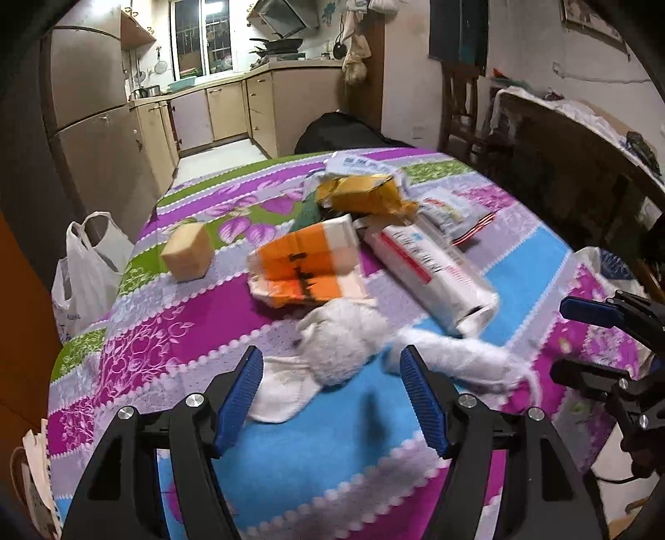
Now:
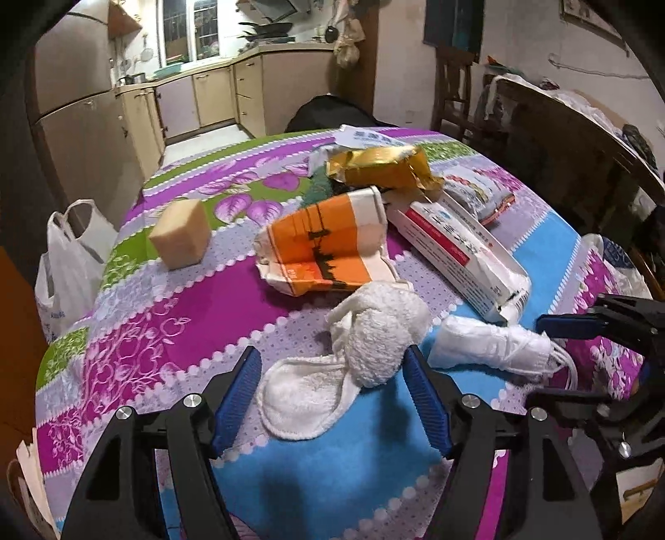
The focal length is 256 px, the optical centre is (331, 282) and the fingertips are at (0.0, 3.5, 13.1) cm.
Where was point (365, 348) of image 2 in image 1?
[319, 352]
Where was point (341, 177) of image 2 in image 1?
[328, 202]
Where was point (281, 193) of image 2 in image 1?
[276, 216]
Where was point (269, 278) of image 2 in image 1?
[255, 293]
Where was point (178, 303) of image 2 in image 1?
[184, 310]
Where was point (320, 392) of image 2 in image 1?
[287, 386]
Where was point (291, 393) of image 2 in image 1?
[267, 385]
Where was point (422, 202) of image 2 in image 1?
[397, 226]
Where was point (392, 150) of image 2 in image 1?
[369, 178]
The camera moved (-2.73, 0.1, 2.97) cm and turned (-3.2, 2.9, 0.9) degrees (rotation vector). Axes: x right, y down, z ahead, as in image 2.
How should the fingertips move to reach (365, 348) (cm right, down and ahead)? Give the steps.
Match in image 1: (319, 352)
Lens distortion: small
Corrected for the turn = (319, 352) rotated by (3.2, -2.9, -0.9) degrees = (307, 337)
Disparity in x = 307 - 365 = -58 px
Pixels from centre = 307 - 331 = -24 px
Depth = (focal length * move right - pixels from centre * move ahead) / disparity = (256 * (-2.73) - (-24) * 2.97) / (-58) = (-698.88 - (-71.28)) / (-58) = -627.6 / (-58) = 10.8 cm
Right of the camera = (x - centre x) * depth / focal length = (365 - 331) * 10.8 / 256 = 1.4 cm
Down from the camera = (y - centre y) * depth / focal length = (348 - 282) * 10.8 / 256 = 2.8 cm
Offset = (right, down, depth) - fingertips = (1.4, 2.8, 10.8) - (0.0, 3.5, 13.1) = (1.4, -0.7, -2.3) cm
Between the fingers? maybe
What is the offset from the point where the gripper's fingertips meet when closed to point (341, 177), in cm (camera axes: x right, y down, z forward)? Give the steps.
Match in image 1: (328, 202)
Lens distortion: small
Corrected for the turn = (328, 202) rotated by (3.2, -2.9, -0.9) degrees = (313, 186)
Disparity in x = 313 - 341 = -28 px
Pixels from centre = 313 - 331 = -18 px
Depth = (focal length * move right - pixels from centre * move ahead) / disparity = (256 * (-2.73) - (-18) * 2.97) / (-28) = (-698.88 - (-53.46)) / (-28) = -645.42 / (-28) = 23.1 cm
Right of the camera ~ 1.0 cm
Down from the camera ~ -10.1 cm
Offset = (right, down, depth) - fingertips = (1.0, -10.1, 23.1) - (0.0, 3.5, 13.1) = (1.0, -13.6, 10.0) cm
Between the fingers? no
